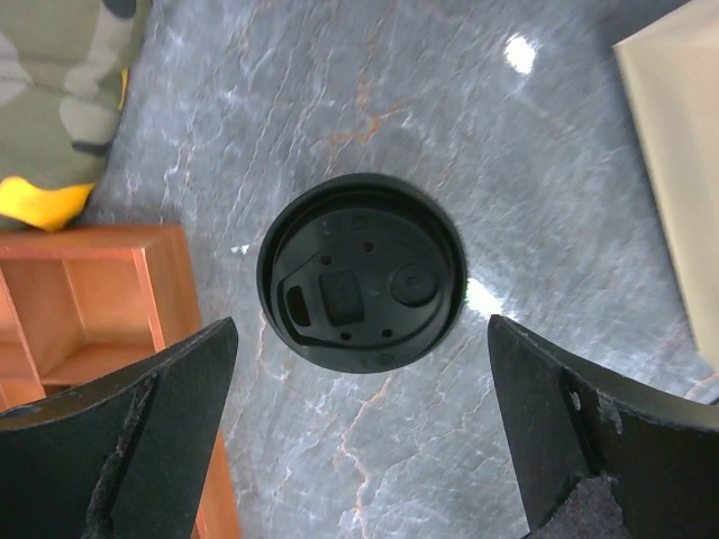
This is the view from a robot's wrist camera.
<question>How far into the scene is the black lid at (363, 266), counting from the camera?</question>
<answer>17.0 centimetres.</answer>
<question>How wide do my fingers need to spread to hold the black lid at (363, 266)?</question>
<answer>8.2 centimetres.</answer>
